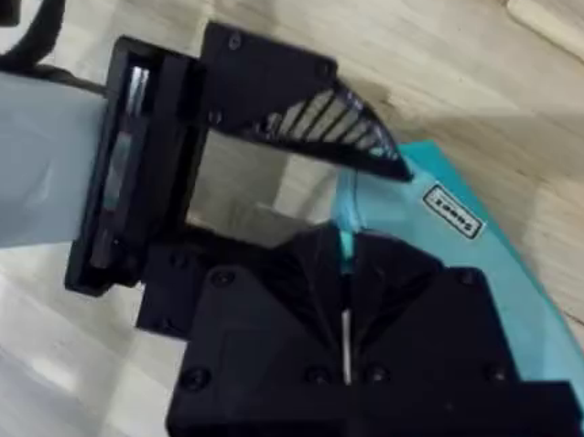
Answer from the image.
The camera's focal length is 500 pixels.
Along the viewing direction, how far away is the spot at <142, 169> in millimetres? 190
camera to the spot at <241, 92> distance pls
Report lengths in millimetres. 194
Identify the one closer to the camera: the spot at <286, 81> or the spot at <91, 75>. spot at <286, 81>
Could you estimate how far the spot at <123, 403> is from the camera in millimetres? 358
